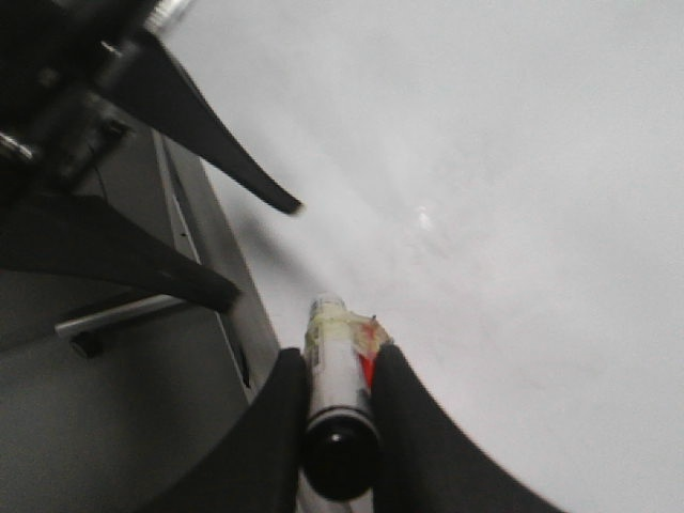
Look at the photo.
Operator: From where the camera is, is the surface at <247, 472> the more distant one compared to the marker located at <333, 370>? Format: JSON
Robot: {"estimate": false}
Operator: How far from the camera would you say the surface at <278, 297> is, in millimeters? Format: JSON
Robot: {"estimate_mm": 272}
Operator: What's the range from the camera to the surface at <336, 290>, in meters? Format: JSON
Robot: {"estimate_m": 0.252}
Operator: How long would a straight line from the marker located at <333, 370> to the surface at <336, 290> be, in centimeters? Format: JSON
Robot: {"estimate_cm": 15.1}
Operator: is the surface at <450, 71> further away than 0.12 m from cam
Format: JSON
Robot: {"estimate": true}
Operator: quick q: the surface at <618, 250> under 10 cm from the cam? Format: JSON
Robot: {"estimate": false}
